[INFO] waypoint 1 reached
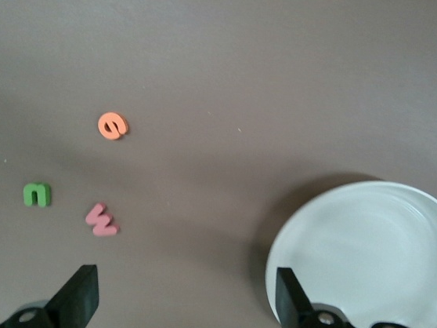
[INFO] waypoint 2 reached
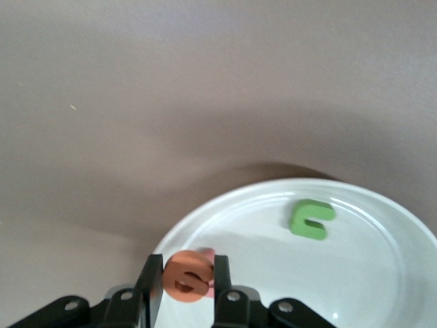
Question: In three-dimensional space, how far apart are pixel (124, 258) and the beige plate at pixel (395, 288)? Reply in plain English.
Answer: The estimated distance from the beige plate at pixel (395, 288) to pixel (124, 258) is 7.4 in.

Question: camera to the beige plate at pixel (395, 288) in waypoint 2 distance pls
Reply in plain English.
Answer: The camera is separated from the beige plate at pixel (395, 288) in waypoint 2 by 8.2 in.

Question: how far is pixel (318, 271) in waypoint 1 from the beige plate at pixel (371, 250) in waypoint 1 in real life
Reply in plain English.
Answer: The distance from the beige plate at pixel (371, 250) in waypoint 1 to pixel (318, 271) in waypoint 1 is 2.3 in.

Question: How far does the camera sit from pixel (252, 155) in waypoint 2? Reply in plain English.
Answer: The distance from the camera to pixel (252, 155) in waypoint 2 comes out to 7.4 in.

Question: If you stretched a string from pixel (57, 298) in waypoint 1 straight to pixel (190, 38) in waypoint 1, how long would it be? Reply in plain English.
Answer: Pixel (57, 298) in waypoint 1 and pixel (190, 38) in waypoint 1 are 9.2 in apart.

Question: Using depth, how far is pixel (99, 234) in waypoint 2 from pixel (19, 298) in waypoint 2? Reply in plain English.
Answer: Pixel (99, 234) in waypoint 2 and pixel (19, 298) in waypoint 2 sit about 3.6 in from each other.

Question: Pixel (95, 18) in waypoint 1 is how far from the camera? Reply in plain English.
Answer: Looking through the camera, pixel (95, 18) in waypoint 1 is about 10.7 in away.

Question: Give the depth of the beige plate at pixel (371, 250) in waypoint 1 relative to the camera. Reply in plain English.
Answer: The beige plate at pixel (371, 250) in waypoint 1 sits 12.7 in from the camera.

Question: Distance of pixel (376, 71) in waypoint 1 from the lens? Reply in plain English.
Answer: Measured from the camera, pixel (376, 71) in waypoint 1 is 11.2 in away.

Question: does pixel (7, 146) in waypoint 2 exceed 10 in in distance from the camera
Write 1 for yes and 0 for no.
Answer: 0

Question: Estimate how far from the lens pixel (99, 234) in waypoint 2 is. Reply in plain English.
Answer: The image puts pixel (99, 234) in waypoint 2 at a depth of 8.3 in.

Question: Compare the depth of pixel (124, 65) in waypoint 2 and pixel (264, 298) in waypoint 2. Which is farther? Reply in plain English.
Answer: Of pixel (124, 65) in waypoint 2 and pixel (264, 298) in waypoint 2, the one sitting further away is pixel (264, 298) in waypoint 2.

